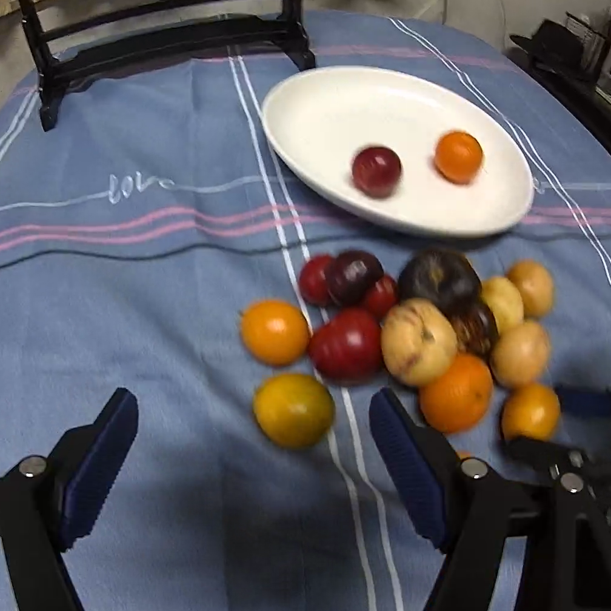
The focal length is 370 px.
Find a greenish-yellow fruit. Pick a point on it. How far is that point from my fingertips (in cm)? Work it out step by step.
Where the fingertips would meet: pixel (251, 390), depth ≈ 13.1 cm
Greenish-yellow fruit: pixel (293, 410), depth ≈ 16.7 cm
Forward = object depth - fingertip depth = 16.7 - 13.1 = 3.6 cm
Right of the fingertips ≈ 2.0 cm
Down from the fingertips ≈ 2.0 cm
Straight-line distance = √(forward² + right² + down²) = √(3.6² + 2.0² + 2.0²) = 4.6 cm
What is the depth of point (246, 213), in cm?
27.3
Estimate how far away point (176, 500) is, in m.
0.168
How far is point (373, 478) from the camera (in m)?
0.172
